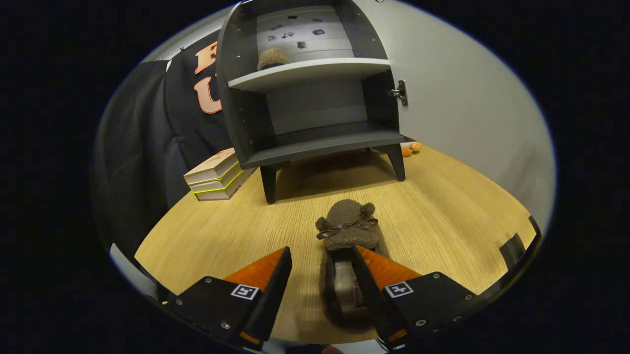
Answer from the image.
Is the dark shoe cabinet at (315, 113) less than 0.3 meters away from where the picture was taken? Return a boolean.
False
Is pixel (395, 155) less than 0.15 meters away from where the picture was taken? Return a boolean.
False
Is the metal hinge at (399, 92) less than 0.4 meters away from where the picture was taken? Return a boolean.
True
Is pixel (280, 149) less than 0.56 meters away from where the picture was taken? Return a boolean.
True
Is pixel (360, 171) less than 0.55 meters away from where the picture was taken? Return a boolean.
True
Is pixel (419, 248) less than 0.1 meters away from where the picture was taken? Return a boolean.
False
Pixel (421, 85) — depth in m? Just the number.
0.163
